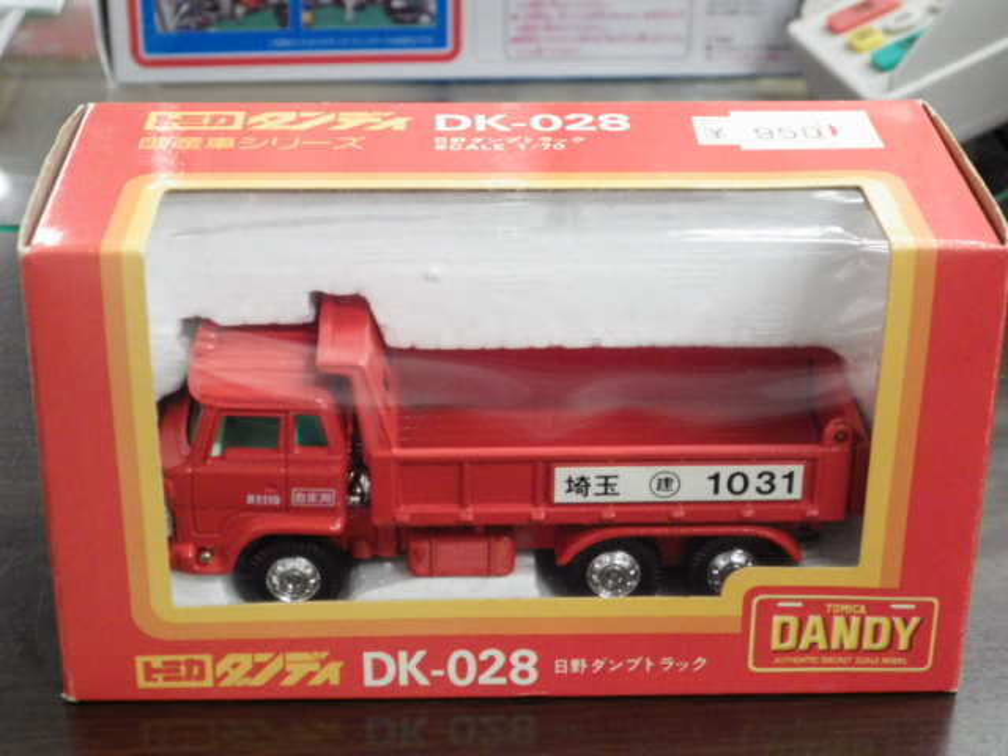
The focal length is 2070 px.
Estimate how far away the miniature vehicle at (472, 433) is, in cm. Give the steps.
Edges: (161, 450), (868, 450)
Real size ≈ 11.2 cm
Size in pixels = 868 − 161 = 707 px
Distance = focal length × real size / size in pixels = 2070 × 11.2 / 707 = 32.8 cm
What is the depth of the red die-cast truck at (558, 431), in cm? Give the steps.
Edges: (160, 449), (870, 440)
Real size ≈ 11.2 cm
Size in pixels = √((870 − 160)² + (449 − 440)²) = 710 px
Distance = focal length × real size / size in pixels = 2070 × 11.2 / 710 = 32.7 cm
